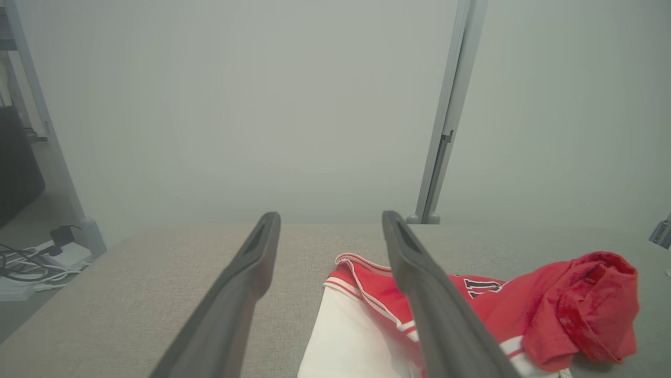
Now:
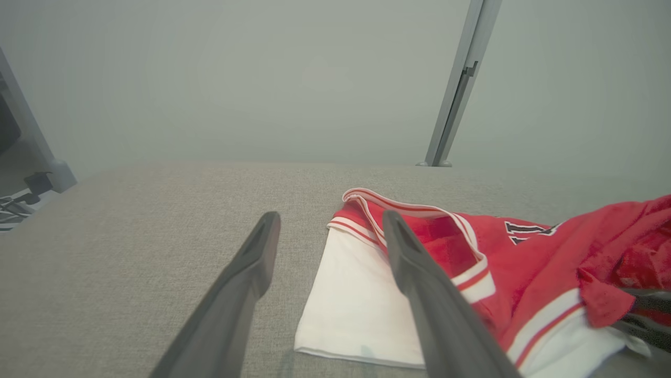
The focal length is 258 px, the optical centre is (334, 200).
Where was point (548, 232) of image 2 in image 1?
[496, 289]
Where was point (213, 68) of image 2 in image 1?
[230, 143]
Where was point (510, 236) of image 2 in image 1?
[469, 291]
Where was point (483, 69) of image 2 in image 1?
[458, 135]
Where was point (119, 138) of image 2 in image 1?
[144, 200]
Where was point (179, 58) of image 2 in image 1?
[202, 135]
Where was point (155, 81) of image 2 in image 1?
[180, 153]
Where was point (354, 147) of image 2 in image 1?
[350, 204]
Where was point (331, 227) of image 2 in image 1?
[326, 285]
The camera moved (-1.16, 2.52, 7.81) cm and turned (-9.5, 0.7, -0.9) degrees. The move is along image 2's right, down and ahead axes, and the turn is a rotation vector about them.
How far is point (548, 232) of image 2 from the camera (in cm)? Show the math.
Same point in image 1: (496, 289)
Lens distortion: small
Without the rotation = (496, 289) rotated by (9.5, -0.7, 0.9) degrees = (484, 245)
Parallax in x = 484 - 548 = -64 px
Pixels from centre = 484 - 334 = 150 px
Depth = (focal length · move right - pixels from centre · move ahead) / parallax = (258 · (-1.16) - 150 · 7.81) / (-64) = (-299.28 - 1171.5) / (-64) = -1470.78 / (-64) = 23.0 cm
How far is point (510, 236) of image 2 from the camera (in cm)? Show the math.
Same point in image 1: (469, 291)
Lens distortion: small
Without the rotation = (469, 291) rotated by (9.5, -0.7, 0.9) degrees = (458, 247)
Parallax in x = 458 - 510 = -52 px
Pixels from centre = 458 - 334 = 124 px
Depth = (focal length · move right - pixels from centre · move ahead) / parallax = (258 · (-1.16) - 124 · 7.81) / (-52) = (-299.28 - 968.44) / (-52) = -1267.72 / (-52) = 24.4 cm
